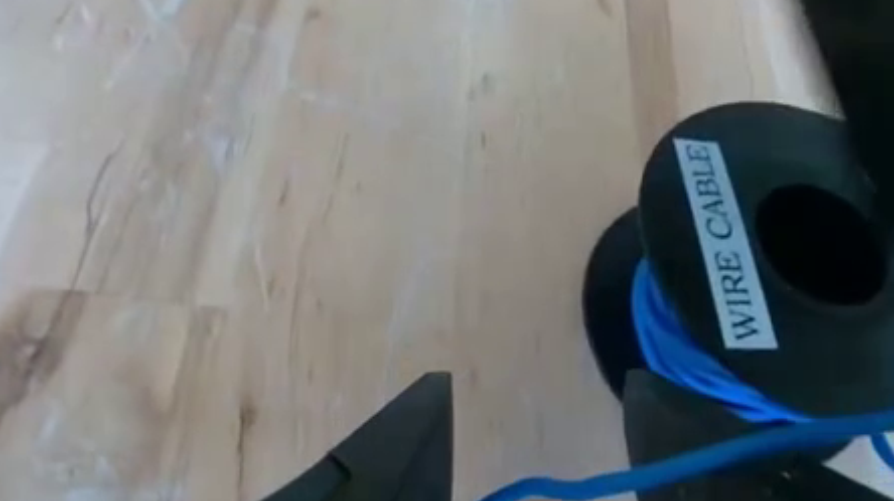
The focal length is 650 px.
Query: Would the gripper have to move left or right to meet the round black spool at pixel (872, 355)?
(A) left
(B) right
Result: (B) right
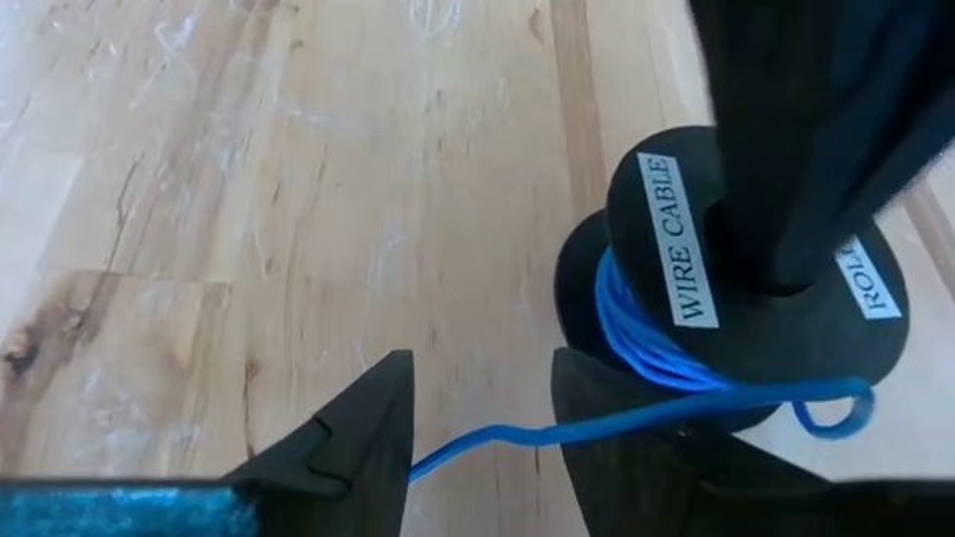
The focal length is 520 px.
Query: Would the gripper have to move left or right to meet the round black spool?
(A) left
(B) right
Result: (B) right
